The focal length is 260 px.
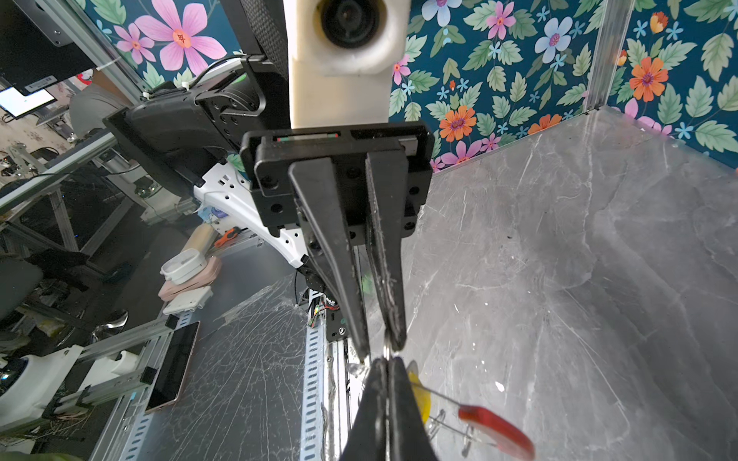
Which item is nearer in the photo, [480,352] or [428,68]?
[480,352]

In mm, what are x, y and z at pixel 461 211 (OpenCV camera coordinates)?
(173, -23, 606)

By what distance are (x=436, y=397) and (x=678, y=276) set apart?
40.3 cm

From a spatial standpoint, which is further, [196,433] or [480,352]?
[196,433]

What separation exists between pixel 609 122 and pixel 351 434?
0.850m

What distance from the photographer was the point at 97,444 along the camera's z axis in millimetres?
523

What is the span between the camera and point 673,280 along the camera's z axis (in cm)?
38.9

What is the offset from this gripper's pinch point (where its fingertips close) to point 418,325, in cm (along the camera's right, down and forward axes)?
(5.9, 12.5, 37.5)

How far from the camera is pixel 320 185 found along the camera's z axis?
0.113 metres

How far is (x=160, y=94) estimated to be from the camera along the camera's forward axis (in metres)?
0.259

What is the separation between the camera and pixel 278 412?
1.463 ft

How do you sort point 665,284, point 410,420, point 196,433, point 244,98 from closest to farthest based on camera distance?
point 410,420 < point 244,98 < point 665,284 < point 196,433

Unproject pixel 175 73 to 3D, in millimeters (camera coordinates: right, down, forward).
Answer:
(-439, -287, 535)

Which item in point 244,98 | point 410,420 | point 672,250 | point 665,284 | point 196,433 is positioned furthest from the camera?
point 196,433

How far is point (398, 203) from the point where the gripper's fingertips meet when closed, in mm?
63

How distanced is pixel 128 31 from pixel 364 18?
682mm

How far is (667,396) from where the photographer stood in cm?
31.5

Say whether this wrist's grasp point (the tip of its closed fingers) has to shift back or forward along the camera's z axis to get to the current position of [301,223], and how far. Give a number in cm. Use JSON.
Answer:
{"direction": "forward", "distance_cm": 4.8}

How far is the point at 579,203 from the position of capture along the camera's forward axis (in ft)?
1.710

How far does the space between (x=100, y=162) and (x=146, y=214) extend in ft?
1.803

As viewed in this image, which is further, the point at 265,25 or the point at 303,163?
the point at 265,25

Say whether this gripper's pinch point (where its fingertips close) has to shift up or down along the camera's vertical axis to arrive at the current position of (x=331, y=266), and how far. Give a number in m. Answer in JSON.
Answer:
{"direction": "up", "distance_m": 0.034}

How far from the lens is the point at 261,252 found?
737 millimetres

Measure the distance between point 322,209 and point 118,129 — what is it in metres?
0.348

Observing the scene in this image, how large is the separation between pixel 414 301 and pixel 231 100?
0.418m

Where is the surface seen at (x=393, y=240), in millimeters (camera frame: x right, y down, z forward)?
(3, 7, 110)

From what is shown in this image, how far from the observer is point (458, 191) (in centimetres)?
65.4
